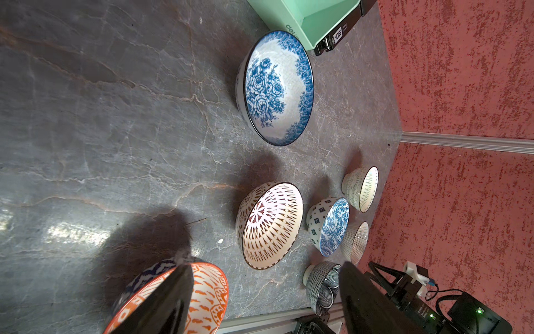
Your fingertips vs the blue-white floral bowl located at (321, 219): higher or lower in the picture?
lower
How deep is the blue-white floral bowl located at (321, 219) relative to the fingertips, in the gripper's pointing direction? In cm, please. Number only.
21.0
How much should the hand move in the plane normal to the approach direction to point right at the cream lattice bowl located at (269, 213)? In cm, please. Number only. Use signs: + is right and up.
[0.8, -11.1]
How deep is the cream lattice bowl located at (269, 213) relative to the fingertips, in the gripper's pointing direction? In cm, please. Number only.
17.3
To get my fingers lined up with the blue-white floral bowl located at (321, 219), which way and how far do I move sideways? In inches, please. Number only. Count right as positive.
4.2
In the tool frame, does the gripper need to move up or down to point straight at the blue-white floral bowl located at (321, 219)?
down
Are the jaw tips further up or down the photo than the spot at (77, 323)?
up
